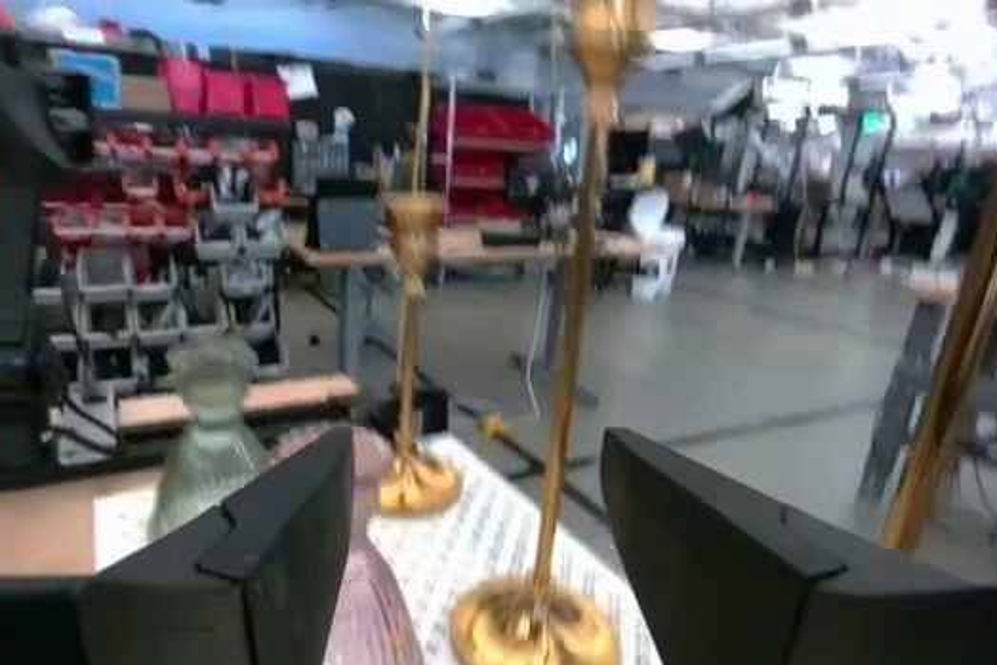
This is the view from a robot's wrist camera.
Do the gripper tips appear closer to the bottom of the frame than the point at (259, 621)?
no
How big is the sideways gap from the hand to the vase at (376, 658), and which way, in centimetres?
left by 2.4
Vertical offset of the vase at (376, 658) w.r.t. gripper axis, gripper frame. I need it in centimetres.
down by 11.9
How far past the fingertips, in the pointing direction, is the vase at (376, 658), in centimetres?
6.3
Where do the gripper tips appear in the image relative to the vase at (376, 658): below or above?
above
